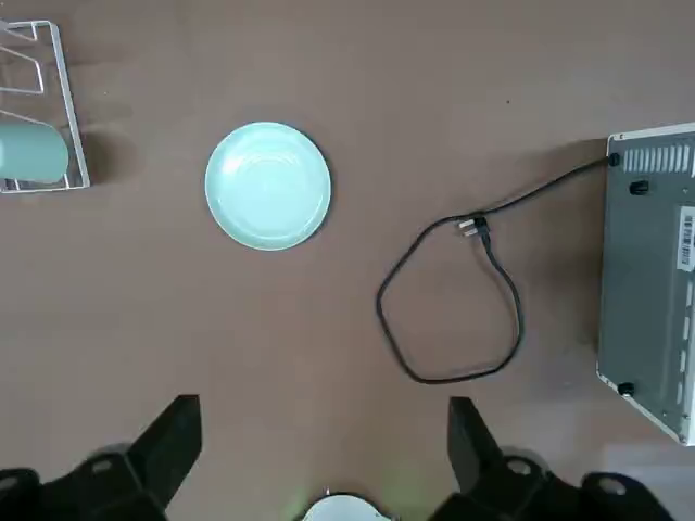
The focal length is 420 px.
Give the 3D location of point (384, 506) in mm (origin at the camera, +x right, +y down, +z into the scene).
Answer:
(64, 432, 753)

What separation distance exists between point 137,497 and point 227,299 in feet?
2.03

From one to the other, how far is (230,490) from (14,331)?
0.46 m

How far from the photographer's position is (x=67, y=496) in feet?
0.29

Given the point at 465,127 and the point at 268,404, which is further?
the point at 268,404

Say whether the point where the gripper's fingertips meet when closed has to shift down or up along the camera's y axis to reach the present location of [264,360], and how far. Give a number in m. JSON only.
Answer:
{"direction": "down", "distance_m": 0.106}

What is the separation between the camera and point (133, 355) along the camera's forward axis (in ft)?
2.31

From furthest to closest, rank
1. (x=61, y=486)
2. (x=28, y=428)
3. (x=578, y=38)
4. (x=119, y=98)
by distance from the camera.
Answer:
(x=28, y=428) > (x=119, y=98) > (x=578, y=38) > (x=61, y=486)

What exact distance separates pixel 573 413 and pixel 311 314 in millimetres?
469

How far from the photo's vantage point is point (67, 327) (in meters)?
0.70

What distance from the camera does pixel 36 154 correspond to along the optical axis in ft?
1.65

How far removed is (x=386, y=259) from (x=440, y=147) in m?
0.18

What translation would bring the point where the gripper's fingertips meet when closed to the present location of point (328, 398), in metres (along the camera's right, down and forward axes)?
(-0.027, 0.173, 0.554)

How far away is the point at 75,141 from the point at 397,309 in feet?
1.80

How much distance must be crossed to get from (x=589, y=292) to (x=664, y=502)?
1.370 ft

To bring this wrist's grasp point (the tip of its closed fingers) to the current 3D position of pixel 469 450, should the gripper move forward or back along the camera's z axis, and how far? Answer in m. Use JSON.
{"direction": "back", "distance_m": 0.046}

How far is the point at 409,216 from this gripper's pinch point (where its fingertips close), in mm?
508

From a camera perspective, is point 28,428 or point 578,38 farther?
point 28,428

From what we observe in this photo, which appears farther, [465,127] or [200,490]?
[200,490]

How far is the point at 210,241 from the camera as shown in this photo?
0.66 meters

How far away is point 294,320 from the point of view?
0.68m

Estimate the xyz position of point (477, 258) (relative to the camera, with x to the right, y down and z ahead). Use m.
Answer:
(0.197, -0.012, 0.648)

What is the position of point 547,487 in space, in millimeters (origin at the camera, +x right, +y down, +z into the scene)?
(43, 48, 91)

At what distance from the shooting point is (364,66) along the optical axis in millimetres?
594

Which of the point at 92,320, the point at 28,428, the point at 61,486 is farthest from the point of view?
the point at 28,428

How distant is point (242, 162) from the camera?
0.62 metres

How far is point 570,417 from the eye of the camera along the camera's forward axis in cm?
70.2
